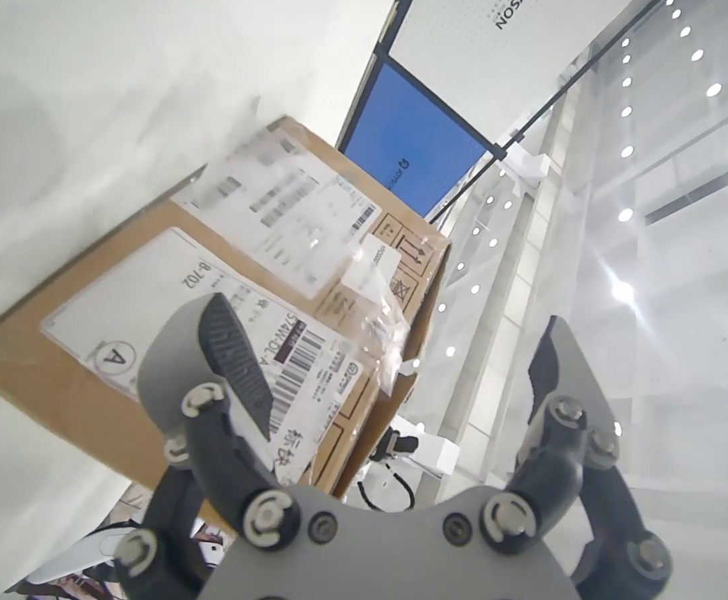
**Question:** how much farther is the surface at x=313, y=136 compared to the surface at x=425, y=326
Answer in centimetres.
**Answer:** 3.4 cm

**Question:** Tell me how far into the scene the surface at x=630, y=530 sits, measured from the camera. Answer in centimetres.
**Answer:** 6.0 cm

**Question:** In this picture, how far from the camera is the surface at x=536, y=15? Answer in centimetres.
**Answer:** 165.9 cm

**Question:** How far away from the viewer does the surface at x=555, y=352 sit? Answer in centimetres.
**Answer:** 10.2 cm

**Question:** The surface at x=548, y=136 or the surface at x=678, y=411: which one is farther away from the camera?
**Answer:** the surface at x=548, y=136

